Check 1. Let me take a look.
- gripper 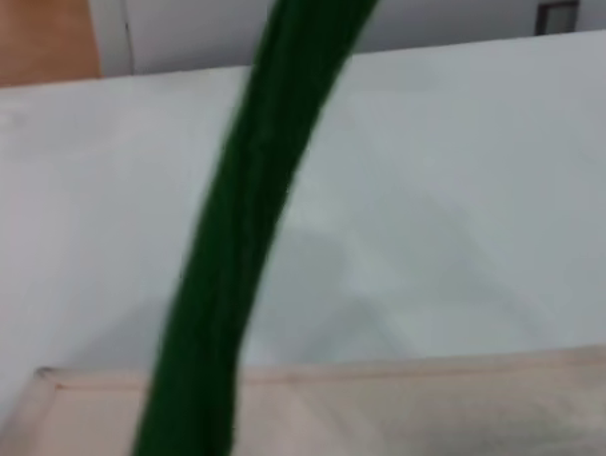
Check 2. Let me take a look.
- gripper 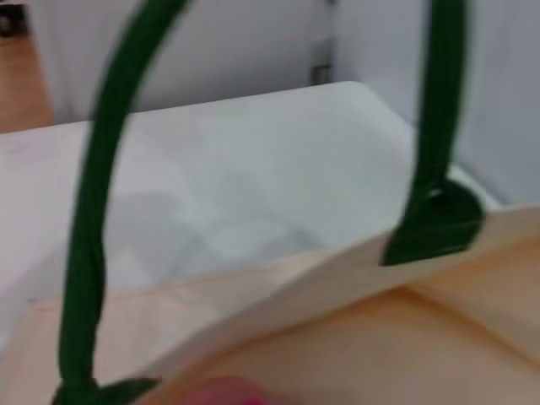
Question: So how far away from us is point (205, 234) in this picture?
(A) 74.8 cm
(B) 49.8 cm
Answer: B

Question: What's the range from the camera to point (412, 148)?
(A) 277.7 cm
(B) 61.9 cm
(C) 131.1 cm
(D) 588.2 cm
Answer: B

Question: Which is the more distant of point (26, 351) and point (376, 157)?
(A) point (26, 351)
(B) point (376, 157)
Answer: B

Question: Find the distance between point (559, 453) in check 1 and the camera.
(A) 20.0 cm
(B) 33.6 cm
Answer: B

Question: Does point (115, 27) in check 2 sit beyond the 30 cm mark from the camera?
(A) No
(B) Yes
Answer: B

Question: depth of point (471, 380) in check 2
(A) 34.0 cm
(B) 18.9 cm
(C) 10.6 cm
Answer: A

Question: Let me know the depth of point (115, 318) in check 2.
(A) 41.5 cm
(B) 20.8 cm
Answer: A

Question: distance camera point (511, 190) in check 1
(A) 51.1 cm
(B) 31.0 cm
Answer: A

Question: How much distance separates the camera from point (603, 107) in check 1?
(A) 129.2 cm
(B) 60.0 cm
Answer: B

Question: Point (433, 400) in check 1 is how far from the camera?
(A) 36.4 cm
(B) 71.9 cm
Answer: A

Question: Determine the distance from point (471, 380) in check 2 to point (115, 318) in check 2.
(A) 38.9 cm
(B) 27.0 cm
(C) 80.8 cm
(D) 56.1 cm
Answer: B

